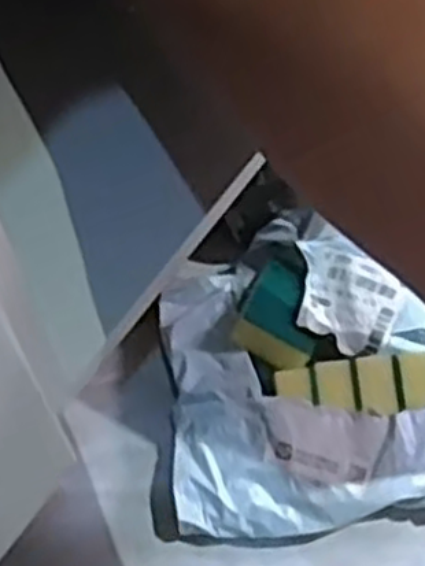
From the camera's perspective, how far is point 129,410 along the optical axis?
2.573 ft

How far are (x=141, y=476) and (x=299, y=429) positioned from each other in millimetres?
142

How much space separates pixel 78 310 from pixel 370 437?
12.47 inches

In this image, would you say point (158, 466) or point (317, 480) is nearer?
point (317, 480)

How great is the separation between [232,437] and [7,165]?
1.014 feet

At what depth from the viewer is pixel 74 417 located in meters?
0.77

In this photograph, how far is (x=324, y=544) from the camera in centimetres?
72.8

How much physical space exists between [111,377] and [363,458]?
0.722 ft

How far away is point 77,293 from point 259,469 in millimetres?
294

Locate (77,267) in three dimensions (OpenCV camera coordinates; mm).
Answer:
(-66, -7, 459)

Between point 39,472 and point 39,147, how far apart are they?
7.06 inches

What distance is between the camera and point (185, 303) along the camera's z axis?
773 mm

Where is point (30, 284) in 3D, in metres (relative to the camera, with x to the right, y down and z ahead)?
(-0.088, 0.001, 0.454)

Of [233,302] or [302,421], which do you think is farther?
[233,302]

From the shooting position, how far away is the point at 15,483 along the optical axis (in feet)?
1.23

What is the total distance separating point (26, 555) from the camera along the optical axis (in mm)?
729

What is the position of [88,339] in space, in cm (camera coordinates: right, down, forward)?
(-5.9, 2.7, 44.7)

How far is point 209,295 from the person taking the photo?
777 mm

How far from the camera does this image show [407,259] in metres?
0.30

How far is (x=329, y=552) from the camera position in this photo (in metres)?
0.73
